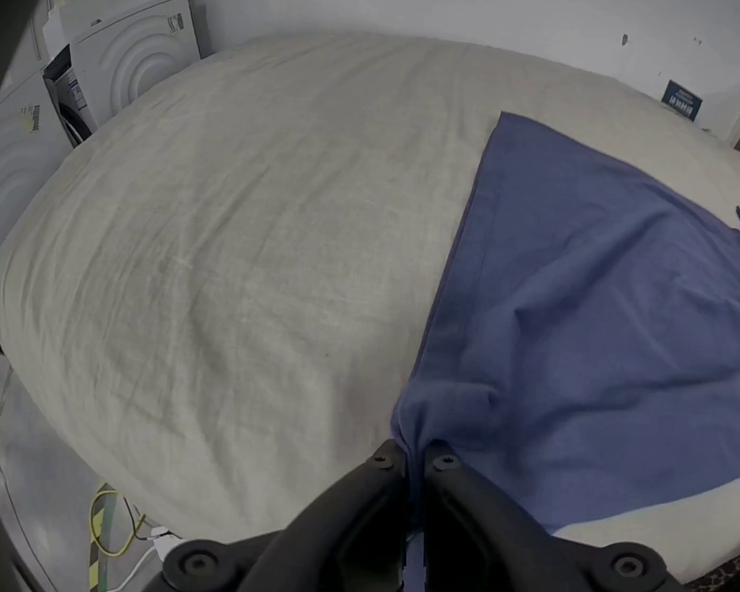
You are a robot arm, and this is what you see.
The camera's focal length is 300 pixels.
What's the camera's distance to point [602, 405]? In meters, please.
Somewhere near 0.136 meters.

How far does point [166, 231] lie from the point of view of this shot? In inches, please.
Looks like 9.3 inches.

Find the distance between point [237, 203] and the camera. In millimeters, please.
Approximately 245 millimeters.

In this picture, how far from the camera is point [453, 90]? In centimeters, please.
The camera is 35.8 centimeters from point [453, 90].

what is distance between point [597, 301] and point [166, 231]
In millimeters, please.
It's about 358 millimeters.

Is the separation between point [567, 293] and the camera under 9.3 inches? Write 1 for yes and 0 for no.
1

